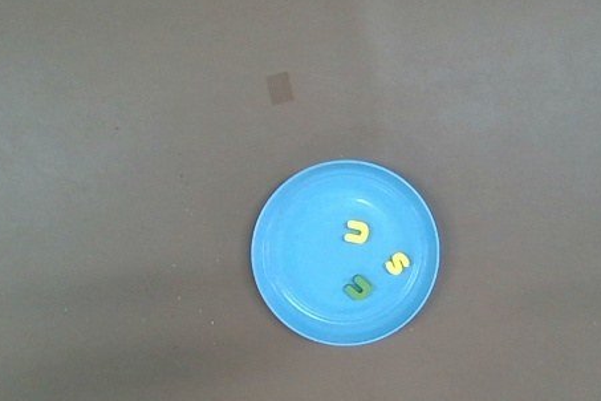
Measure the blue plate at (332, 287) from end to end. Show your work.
Physical size ≈ 19.8 cm
Opposite edges: (251, 253), (438, 253)
Size in pixels = 438 - 251 = 187 px
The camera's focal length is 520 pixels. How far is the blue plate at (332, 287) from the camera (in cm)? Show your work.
Distance from the camera = focal length · physical size / size in pixels = 520 · 19.8 / 187 = 55.1 cm
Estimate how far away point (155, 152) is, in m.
0.55
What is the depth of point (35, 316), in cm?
56.8
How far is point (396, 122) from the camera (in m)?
0.55
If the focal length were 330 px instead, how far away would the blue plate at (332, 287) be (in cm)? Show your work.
Distance from the camera = focal length · physical size / size in pixels = 330 · 19.8 / 187 = 34.9 cm
